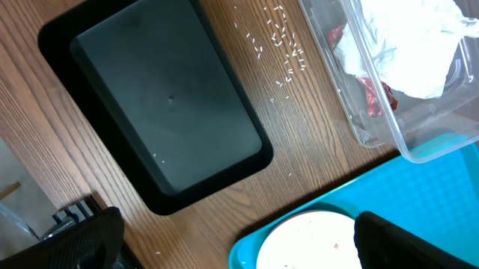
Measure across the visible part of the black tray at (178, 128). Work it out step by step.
True span ≈ 18.9 cm
Edges: (93, 126), (225, 58)
Span in the image = √((225 − 93)² + (126 − 58)²) = 148 px
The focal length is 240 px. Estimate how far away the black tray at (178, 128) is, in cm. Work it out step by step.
Distance from the camera = focal length × true span ÷ span in the image = 240 × 18.9 ÷ 148 = 30.6 cm
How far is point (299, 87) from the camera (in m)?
0.335
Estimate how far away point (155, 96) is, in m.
0.327
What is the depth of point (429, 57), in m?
0.303
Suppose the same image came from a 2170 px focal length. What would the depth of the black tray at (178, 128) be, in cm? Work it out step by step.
Distance from the camera = focal length × true span ÷ span in the image = 2170 × 18.9 ÷ 148 = 277.1 cm
